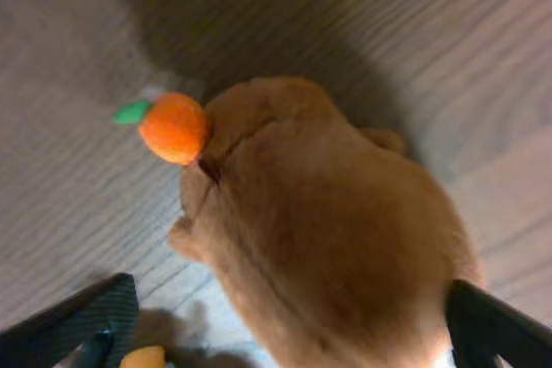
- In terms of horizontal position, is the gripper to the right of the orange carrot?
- Yes.
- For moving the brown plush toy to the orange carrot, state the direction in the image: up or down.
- Up.
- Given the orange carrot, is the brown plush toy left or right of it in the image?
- Right.
